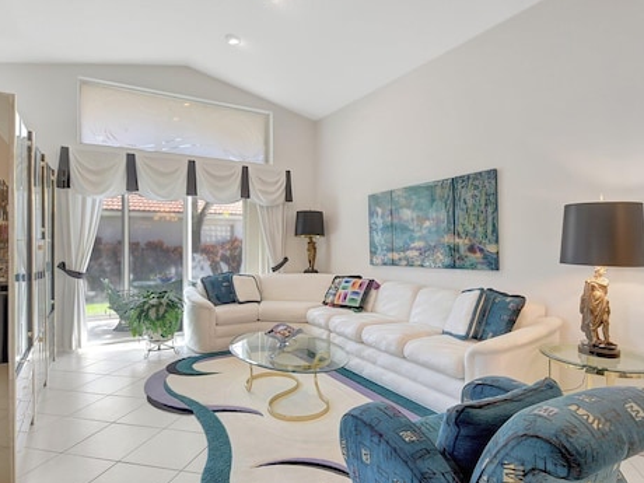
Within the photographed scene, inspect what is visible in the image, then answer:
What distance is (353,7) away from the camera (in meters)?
3.45

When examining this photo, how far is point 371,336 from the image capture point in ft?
11.3

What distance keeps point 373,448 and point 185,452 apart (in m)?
1.62

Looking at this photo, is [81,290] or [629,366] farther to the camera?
[81,290]

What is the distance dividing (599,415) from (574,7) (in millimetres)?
3019

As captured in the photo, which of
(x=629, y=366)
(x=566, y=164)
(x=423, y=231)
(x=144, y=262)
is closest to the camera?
(x=629, y=366)

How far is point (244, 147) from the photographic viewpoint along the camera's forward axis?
578 centimetres

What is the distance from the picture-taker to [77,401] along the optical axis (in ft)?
10.7

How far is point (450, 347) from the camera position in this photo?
286 centimetres

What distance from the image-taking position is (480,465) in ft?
3.39

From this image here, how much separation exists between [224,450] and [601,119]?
326 centimetres

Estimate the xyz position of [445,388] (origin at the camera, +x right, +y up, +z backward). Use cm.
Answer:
(86, -101, -272)

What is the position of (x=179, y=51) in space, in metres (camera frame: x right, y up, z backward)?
(-1.64, 2.21, -4.75)

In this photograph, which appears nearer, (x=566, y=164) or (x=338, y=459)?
(x=338, y=459)

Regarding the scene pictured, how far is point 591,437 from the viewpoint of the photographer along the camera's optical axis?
88cm

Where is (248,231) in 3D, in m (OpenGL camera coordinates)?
(-1.04, 0.14, -5.83)

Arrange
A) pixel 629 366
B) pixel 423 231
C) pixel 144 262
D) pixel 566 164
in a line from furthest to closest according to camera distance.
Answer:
pixel 144 262 → pixel 423 231 → pixel 566 164 → pixel 629 366

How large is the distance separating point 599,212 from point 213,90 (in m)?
4.86

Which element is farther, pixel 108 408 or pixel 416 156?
pixel 416 156

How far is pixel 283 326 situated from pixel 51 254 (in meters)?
2.60

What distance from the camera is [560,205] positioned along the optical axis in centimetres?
293

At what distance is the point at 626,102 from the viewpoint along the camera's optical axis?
2.53m

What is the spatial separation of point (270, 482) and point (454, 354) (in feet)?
4.61
